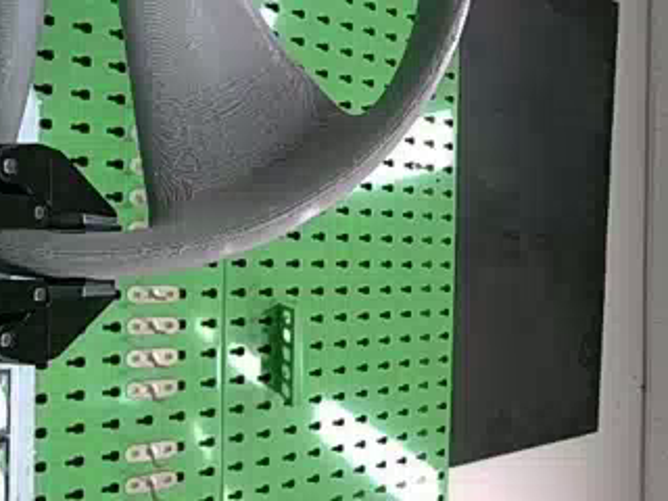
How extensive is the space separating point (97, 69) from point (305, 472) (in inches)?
29.72

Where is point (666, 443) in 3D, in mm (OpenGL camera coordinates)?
(966, -565, -1383)

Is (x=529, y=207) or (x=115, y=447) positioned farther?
(x=529, y=207)

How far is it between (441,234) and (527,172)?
0.376m

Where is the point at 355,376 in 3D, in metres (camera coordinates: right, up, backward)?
(0.039, -0.240, -0.859)

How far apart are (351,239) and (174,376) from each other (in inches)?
15.57

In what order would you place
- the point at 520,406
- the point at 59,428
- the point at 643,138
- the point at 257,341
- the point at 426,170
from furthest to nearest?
the point at 643,138 > the point at 520,406 > the point at 426,170 > the point at 257,341 > the point at 59,428

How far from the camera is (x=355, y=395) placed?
859 mm

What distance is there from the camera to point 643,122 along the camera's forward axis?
1.417 metres

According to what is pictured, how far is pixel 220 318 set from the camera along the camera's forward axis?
0.735 m

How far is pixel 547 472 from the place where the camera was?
121.1 cm

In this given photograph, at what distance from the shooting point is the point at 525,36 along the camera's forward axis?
45.77 inches

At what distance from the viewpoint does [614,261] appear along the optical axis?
134.6 cm

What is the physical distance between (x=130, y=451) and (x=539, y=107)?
1196 mm

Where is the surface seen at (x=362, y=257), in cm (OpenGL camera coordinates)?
(5.1, -1.4, -86.5)

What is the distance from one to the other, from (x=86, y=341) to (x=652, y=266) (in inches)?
60.56

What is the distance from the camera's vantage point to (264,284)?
2.530 feet

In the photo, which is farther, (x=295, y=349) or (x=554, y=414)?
(x=554, y=414)

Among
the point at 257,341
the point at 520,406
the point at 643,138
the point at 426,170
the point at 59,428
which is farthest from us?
the point at 643,138

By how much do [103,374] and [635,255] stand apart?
1.448m

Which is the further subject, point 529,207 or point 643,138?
point 643,138

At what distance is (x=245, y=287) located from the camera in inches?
29.74

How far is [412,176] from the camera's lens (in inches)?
36.29
